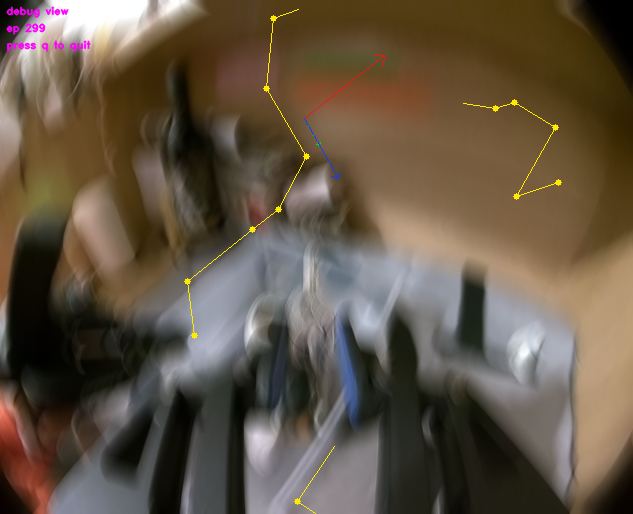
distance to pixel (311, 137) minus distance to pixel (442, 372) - 6 inches
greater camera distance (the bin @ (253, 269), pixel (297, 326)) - the bin @ (253, 269)
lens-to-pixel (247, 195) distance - 14 inches
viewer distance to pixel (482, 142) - 9 inches
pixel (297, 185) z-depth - 13 inches
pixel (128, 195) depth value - 14 inches
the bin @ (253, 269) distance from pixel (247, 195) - 5 inches
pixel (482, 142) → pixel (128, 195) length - 23 inches
